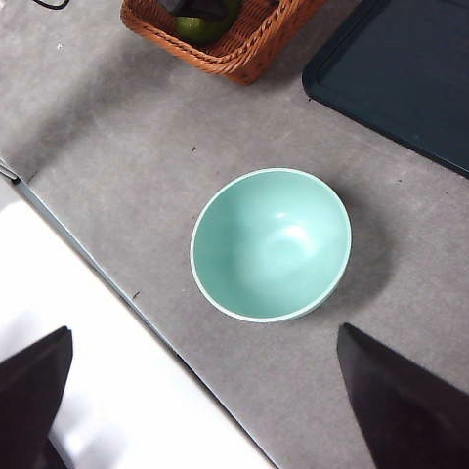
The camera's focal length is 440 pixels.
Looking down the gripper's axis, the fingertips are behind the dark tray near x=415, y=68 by 0.303m.
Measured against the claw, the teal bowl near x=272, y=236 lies right.
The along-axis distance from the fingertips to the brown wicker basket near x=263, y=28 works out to 0.323m.
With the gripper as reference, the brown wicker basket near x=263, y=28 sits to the right.
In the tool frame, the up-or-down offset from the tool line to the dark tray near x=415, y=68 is 0.066m up.
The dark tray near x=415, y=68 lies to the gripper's right.
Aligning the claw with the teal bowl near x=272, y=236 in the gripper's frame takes 0.057m right and 0.066m down.
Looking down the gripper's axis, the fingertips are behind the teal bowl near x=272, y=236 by 0.243m.
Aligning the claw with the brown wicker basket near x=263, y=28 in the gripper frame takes 0.051m right and 0.099m up.
